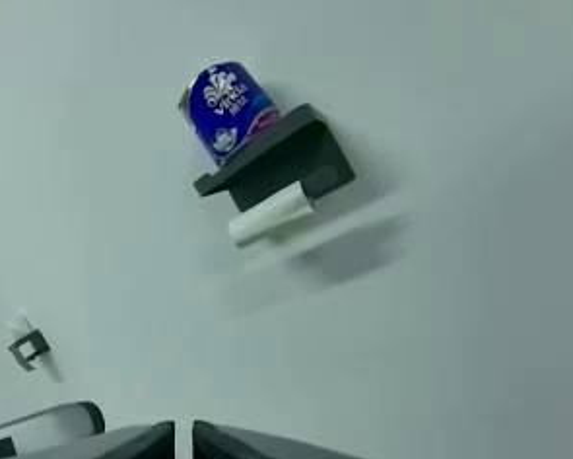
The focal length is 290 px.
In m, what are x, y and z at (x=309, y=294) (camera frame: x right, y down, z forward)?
(0.038, 0.098, 0.456)

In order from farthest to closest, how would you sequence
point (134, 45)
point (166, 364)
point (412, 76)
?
point (166, 364)
point (134, 45)
point (412, 76)

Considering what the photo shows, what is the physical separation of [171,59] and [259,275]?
14.79 inches

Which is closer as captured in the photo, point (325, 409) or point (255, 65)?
point (255, 65)

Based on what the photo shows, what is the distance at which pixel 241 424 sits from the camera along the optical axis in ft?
1.839

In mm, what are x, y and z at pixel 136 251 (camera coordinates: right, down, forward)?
(-297, 40, 537)

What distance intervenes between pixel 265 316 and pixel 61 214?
55.4 centimetres

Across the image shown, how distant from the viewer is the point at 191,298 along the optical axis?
0.523m

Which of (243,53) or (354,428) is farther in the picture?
(354,428)

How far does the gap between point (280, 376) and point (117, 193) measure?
47.5 cm

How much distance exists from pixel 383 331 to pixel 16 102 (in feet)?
3.200

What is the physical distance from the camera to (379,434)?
47.1cm

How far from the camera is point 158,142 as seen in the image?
46.5 cm

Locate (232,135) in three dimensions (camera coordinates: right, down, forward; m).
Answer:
(-0.057, -0.107, 0.329)

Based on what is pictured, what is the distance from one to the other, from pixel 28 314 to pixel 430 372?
4.063ft

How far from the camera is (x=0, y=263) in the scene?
2.502 ft

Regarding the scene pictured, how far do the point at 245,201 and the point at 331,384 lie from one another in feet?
1.104

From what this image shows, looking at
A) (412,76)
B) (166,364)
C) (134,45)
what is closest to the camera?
(412,76)

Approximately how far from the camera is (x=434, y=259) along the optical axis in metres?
0.396

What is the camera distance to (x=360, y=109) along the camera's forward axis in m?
0.381

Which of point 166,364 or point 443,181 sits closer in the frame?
point 443,181

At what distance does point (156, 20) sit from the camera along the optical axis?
41.2 centimetres

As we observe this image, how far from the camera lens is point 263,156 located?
1.129 feet
